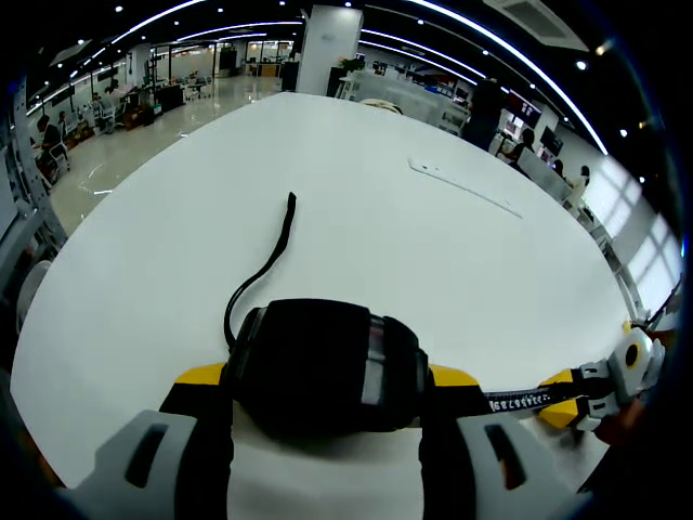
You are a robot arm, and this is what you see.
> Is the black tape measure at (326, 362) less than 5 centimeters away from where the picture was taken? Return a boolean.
false
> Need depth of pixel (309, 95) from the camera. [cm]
72.1 centimeters
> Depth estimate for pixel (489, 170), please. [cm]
55.3 centimeters
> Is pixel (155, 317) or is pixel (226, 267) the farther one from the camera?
pixel (226, 267)
